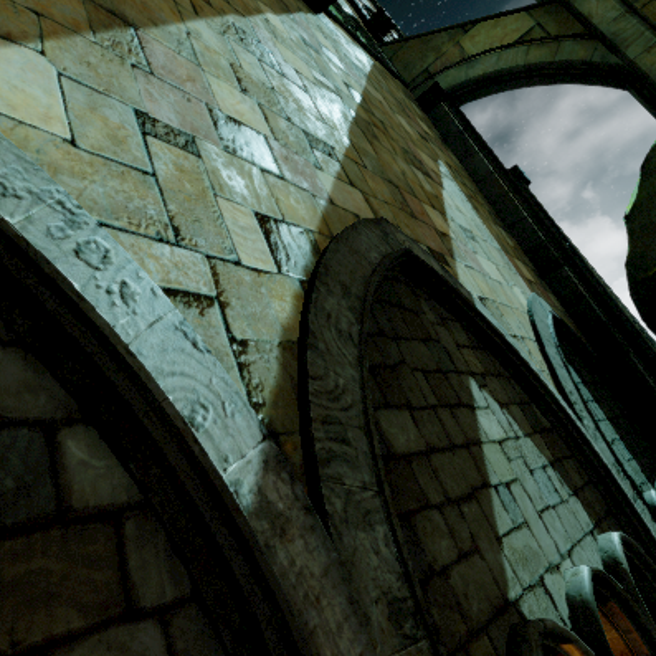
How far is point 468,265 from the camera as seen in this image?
566cm

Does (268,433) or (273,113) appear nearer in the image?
(268,433)

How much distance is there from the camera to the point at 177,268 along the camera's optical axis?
1868mm

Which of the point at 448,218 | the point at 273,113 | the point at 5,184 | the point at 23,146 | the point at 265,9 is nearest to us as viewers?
the point at 5,184

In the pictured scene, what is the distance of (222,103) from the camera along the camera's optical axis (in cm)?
301

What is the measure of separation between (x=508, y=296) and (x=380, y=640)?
5147mm

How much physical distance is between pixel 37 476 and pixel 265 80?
3.57m

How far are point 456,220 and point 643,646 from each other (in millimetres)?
4390

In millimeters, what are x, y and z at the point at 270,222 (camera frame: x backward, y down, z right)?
(-2659, -551, -306)

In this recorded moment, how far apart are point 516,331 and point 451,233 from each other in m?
1.21

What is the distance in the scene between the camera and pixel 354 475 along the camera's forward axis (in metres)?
1.95

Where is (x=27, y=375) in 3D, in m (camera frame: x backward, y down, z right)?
(-1.26, 0.12, -0.76)

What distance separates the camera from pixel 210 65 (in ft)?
10.5

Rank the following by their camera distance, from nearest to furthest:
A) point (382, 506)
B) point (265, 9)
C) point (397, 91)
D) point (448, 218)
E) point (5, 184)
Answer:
point (5, 184) → point (382, 506) → point (265, 9) → point (448, 218) → point (397, 91)

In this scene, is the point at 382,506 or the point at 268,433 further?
the point at 382,506

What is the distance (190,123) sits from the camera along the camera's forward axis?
2557 millimetres

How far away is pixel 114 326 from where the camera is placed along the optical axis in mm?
1397

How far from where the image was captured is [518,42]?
992cm

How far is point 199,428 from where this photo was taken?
1465mm

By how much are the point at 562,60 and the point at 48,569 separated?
35.8ft

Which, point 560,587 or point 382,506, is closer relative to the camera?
point 382,506

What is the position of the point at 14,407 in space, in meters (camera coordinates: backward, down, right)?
(-1.19, 0.19, -0.75)

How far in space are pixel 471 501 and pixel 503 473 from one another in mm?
624
